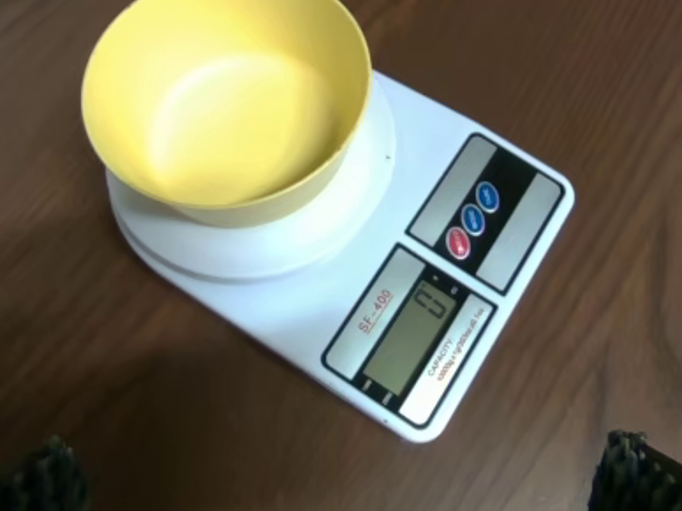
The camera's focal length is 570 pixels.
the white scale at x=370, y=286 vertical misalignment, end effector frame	5.0 cm down
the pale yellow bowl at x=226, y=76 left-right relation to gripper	Left
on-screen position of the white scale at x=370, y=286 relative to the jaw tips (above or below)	Above
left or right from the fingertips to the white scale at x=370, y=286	Right
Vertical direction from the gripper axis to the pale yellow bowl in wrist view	Up
